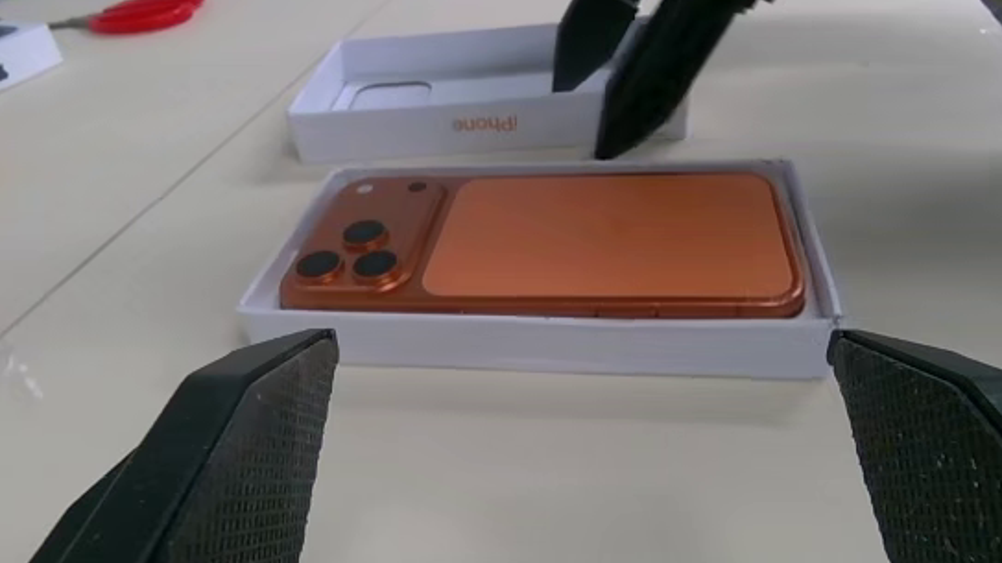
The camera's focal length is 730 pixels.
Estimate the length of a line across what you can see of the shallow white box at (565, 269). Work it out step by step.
Actual size ≈ 17.5 cm
Edge pixels: (264, 269), (829, 269)
Apparent size = 829 - 264 = 565 px
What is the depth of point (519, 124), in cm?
31.8
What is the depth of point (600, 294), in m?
0.204
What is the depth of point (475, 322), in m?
0.204
